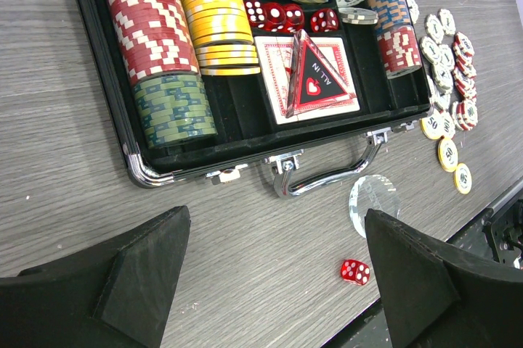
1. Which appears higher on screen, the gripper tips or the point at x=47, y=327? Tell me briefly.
The gripper tips are higher in the shot.
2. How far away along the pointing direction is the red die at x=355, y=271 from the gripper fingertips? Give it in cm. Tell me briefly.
2.7 cm more.
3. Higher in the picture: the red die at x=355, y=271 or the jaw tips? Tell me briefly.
The jaw tips are higher in the picture.
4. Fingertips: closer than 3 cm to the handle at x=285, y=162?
No
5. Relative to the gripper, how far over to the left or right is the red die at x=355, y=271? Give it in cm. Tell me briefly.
For the red die at x=355, y=271: 6.7 cm right.
